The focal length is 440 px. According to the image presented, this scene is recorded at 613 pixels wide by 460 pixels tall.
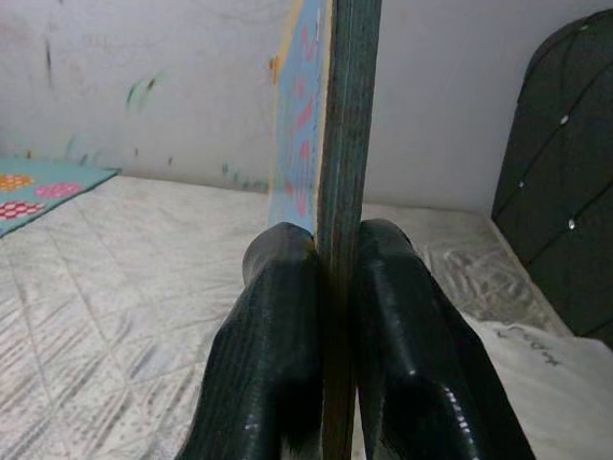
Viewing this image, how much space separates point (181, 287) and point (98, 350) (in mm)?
214

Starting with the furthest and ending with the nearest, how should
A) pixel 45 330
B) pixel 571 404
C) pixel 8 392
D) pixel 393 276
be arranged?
pixel 45 330 → pixel 8 392 → pixel 571 404 → pixel 393 276

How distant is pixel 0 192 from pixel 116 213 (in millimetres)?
380

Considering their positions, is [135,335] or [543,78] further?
[543,78]

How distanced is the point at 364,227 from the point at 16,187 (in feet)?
4.796

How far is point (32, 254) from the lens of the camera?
37.15 inches

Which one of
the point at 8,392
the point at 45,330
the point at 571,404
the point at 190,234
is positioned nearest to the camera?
the point at 571,404

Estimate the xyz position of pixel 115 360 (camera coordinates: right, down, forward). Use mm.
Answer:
(-294, 201, 672)

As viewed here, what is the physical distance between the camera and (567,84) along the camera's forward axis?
939mm

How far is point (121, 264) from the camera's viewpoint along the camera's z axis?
3.051 ft

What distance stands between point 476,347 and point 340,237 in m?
0.030

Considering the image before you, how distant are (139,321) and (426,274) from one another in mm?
771

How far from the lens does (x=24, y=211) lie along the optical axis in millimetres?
1130

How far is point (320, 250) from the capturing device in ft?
0.273

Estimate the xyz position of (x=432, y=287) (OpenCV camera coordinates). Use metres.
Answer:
(0.020, 0.009, 0.072)

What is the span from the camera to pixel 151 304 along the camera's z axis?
0.811 metres

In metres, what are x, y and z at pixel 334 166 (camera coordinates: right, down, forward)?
(0.005, -0.012, 0.080)

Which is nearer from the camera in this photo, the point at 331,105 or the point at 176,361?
the point at 331,105

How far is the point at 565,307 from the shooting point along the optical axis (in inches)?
33.96

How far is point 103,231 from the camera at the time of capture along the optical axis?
3.500ft

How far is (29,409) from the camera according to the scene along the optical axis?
57.9 centimetres

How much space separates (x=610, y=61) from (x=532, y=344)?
581 mm

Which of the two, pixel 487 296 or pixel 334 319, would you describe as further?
pixel 487 296
